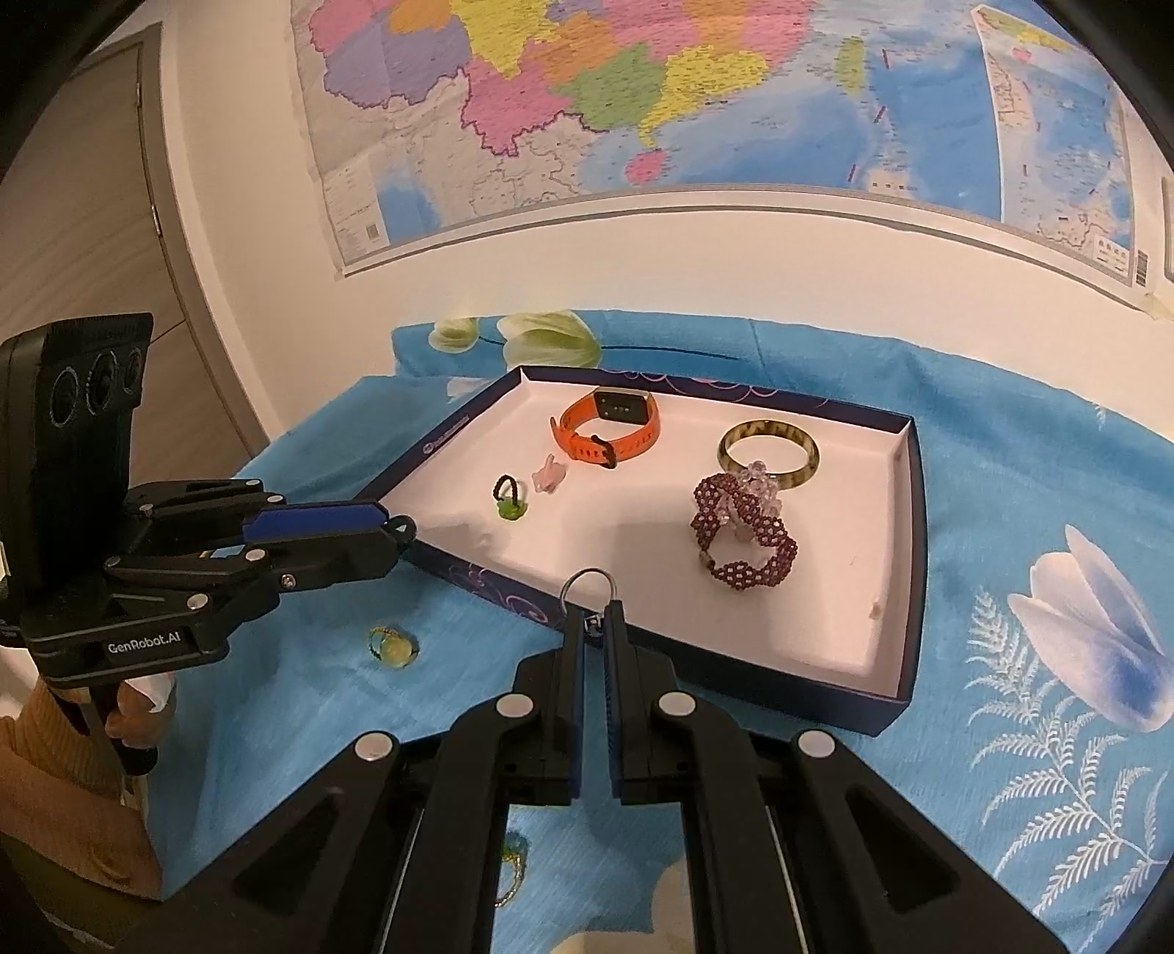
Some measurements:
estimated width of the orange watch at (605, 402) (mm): 69
